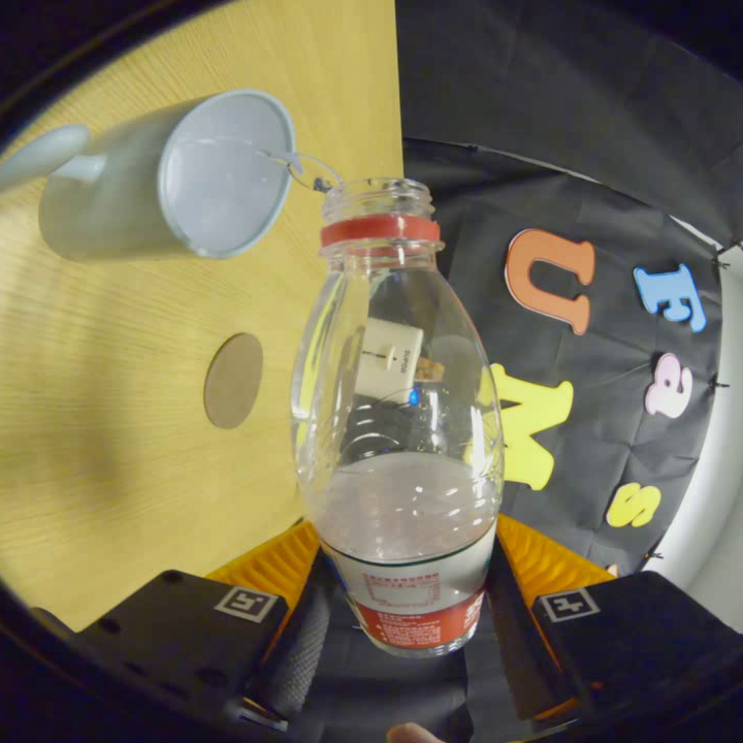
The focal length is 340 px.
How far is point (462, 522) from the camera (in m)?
0.087
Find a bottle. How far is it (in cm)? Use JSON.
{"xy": [393, 393], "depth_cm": 8.2}
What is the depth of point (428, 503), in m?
0.085
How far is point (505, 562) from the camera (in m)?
0.097
